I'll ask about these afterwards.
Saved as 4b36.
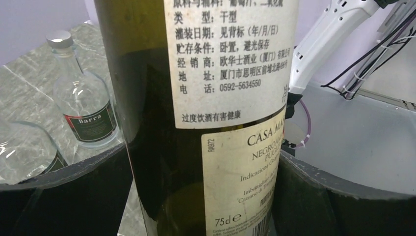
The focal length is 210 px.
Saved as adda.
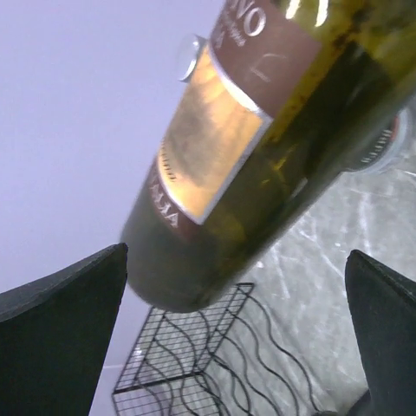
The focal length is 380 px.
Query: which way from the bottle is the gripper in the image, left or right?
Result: left
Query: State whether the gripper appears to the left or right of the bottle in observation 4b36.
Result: right
